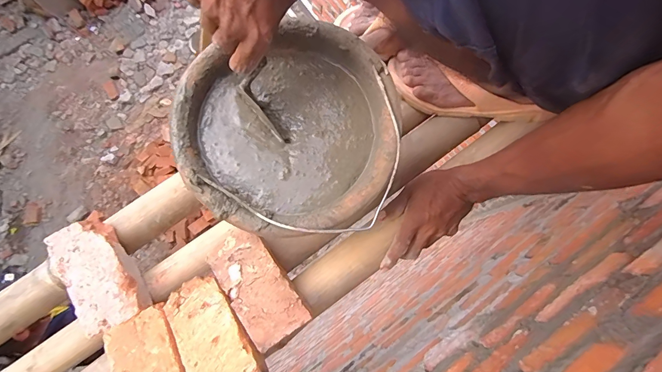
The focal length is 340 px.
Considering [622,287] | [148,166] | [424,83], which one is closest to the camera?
[622,287]

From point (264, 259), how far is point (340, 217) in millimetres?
146

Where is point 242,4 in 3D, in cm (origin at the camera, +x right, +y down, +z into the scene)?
(-7.3, -14.9, 27.9)

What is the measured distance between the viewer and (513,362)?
1.357ft

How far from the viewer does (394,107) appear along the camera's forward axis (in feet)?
1.260

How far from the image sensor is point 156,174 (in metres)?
2.288

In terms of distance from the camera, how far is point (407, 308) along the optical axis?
3.142ft

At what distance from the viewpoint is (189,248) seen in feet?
1.677

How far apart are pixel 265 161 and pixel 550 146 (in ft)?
0.939

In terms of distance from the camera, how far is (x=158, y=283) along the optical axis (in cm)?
49.4

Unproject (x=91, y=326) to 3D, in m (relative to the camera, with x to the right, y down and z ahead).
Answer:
(-0.317, 0.185, 0.442)

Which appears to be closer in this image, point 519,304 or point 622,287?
point 622,287

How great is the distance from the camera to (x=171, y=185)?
0.523 metres

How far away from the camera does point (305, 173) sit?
39.6 centimetres

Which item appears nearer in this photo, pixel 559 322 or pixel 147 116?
pixel 559 322

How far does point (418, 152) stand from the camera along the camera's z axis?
20.90 inches

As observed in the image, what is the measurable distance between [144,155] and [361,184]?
2533 mm

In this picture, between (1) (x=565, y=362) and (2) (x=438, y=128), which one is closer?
(1) (x=565, y=362)

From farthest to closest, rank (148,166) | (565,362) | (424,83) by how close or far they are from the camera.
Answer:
(148,166)
(424,83)
(565,362)

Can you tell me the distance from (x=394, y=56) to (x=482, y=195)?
0.886 feet

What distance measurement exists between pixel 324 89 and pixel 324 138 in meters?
0.065

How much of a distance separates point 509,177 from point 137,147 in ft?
8.951

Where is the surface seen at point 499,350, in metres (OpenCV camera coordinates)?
(0.226, 0.221, 0.460)
